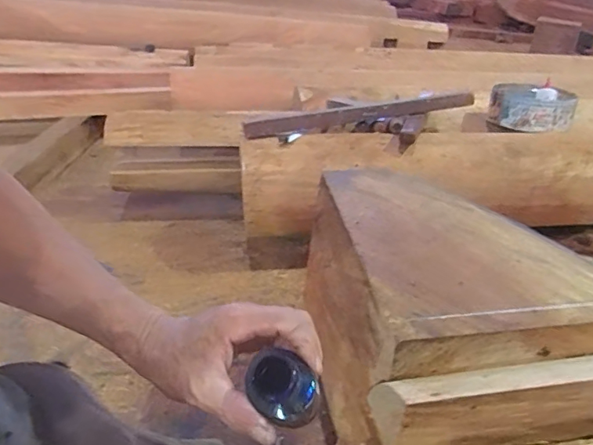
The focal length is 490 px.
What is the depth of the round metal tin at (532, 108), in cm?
135.7
